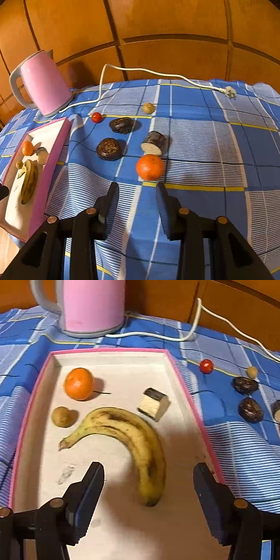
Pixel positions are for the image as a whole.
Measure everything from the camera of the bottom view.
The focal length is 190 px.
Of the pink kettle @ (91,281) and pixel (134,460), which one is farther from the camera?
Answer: The pink kettle @ (91,281)
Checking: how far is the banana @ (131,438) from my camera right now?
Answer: 18.3 cm
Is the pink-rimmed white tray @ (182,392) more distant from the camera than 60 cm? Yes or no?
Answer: No
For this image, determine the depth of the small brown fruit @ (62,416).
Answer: 19.5 cm
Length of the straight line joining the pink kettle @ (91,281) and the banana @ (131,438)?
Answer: 28.5 cm
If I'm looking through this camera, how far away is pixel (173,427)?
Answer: 22.6 cm
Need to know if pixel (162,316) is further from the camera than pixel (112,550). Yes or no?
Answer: Yes
